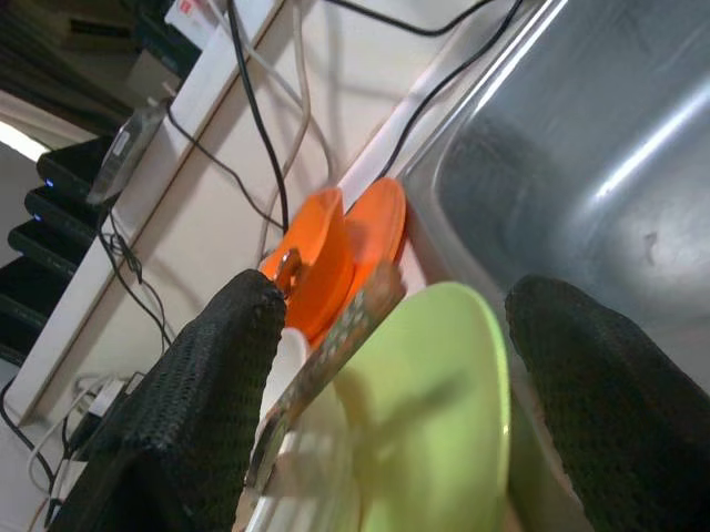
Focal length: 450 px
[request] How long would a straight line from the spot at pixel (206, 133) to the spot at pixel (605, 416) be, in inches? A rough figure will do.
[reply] About 21 in.
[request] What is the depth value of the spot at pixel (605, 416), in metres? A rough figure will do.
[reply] About 0.07 m.
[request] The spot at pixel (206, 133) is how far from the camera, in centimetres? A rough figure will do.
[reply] About 52 cm.
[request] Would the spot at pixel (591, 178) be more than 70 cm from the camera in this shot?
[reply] No.
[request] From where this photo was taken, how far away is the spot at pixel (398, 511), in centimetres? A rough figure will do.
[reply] About 18 cm.
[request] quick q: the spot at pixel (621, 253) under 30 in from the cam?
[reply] Yes.
